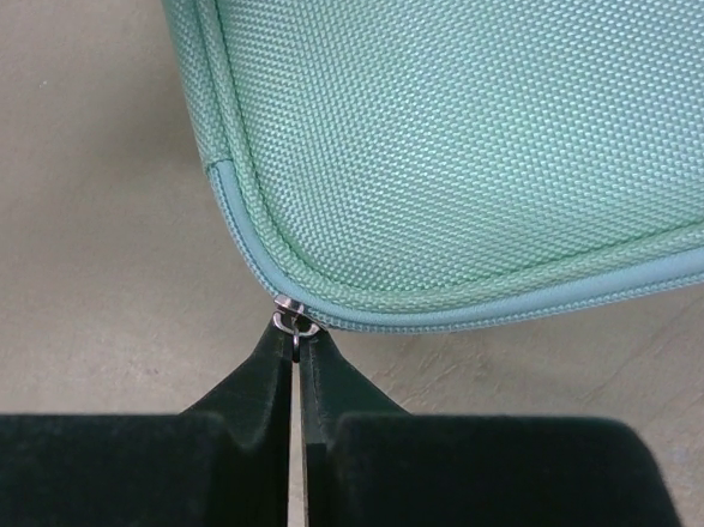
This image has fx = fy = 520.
depth at the spot at pixel (253, 220):
108 millimetres
depth at the spot at pixel (337, 147):
113 millimetres
depth at the spot at pixel (587, 176):
117 millimetres
depth at the spot at pixel (679, 128):
118 millimetres
